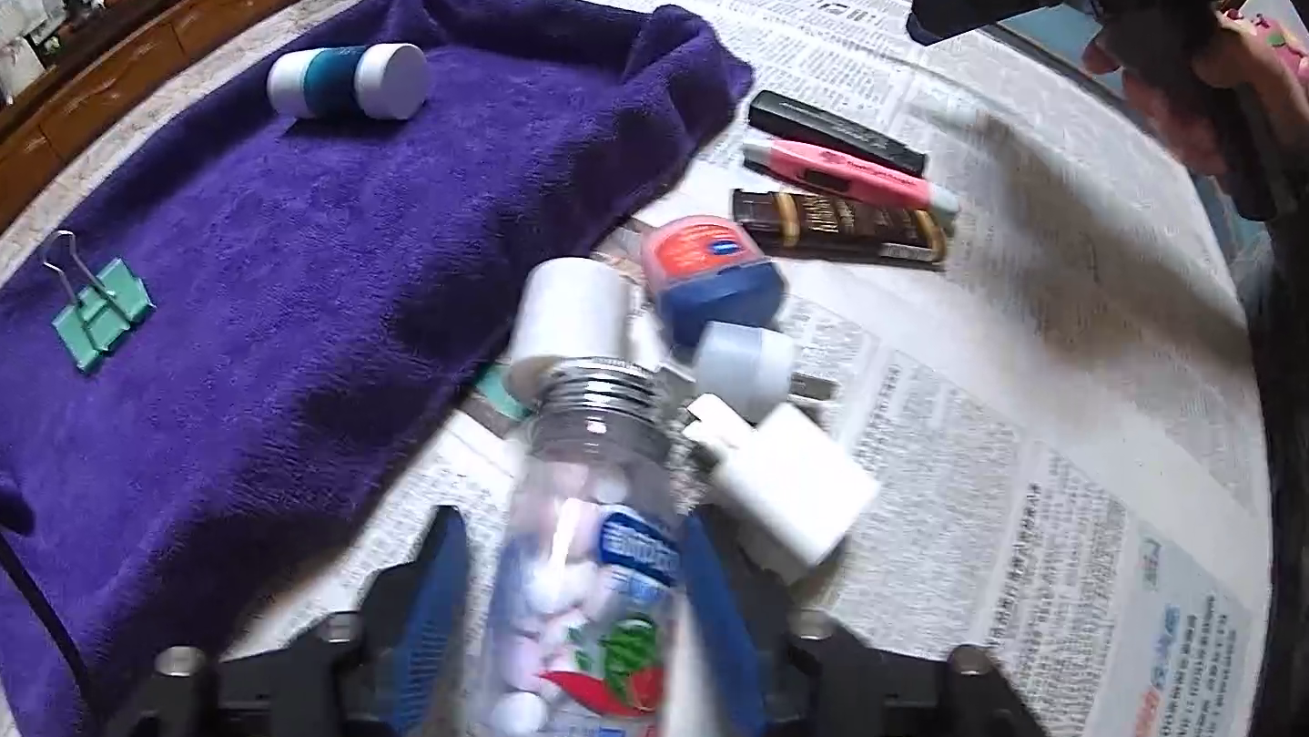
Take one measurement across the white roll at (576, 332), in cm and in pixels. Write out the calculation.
Real size ≈ 2.7 cm
Edges: (513, 328), (626, 336)
Size in the image = √((626 − 513)² + (336 − 328)²) = 113 px
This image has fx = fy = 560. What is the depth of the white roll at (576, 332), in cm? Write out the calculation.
Distance from the camera = focal length × real size ÷ size in the image = 560 × 2.7 ÷ 113 = 13.4 cm
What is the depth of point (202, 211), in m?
0.209
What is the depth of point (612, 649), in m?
0.088
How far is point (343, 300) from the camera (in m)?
0.169
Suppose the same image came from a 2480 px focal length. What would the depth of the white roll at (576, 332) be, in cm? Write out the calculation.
Distance from the camera = focal length × real size ÷ size in the image = 2480 × 2.7 ÷ 113 = 59.3 cm
